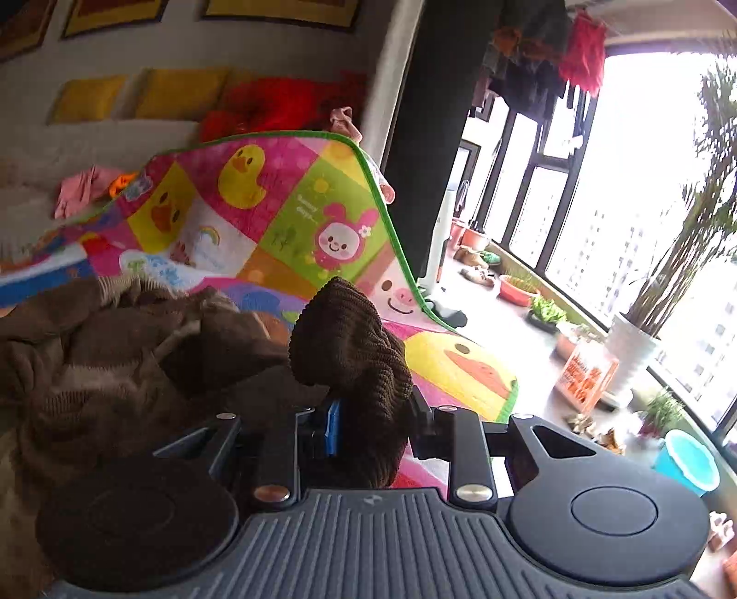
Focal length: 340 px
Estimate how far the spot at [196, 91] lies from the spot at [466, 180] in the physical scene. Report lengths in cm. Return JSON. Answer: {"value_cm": 112.5}
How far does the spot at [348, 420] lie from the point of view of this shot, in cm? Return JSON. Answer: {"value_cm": 11.4}
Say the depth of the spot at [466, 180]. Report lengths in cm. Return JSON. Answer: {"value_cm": 112.1}
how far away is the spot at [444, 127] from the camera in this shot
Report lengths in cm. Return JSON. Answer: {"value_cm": 94.0}
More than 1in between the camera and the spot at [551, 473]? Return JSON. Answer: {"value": true}
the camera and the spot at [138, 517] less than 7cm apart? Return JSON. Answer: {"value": true}
